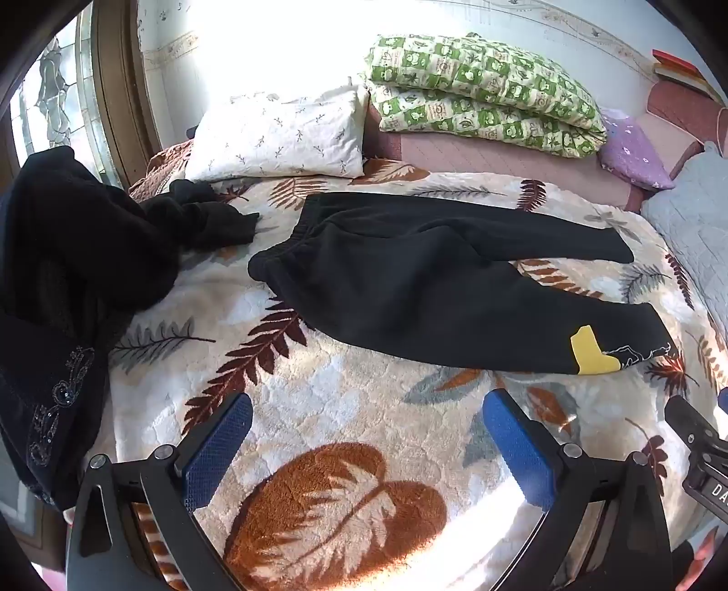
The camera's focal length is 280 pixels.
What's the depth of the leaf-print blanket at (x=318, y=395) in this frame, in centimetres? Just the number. 22.3
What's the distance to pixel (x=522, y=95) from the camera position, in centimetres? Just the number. 34.2
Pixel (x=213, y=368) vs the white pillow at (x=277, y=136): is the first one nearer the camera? yes
